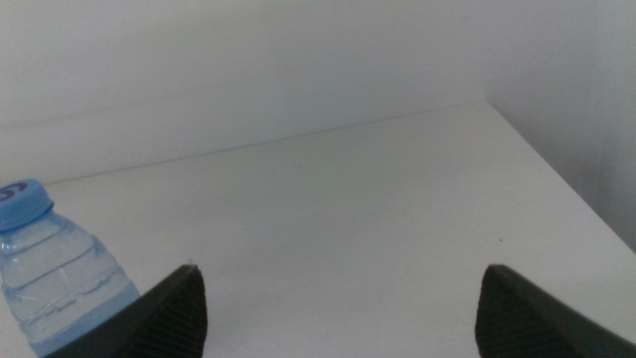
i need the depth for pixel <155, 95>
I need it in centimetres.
About 61.7 centimetres
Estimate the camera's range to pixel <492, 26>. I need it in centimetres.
About 57.9 centimetres
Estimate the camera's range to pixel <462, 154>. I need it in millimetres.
About 510 millimetres
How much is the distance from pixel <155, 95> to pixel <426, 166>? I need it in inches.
About 14.8 inches
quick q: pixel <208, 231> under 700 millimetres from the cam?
Yes
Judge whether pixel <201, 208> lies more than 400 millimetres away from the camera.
Yes
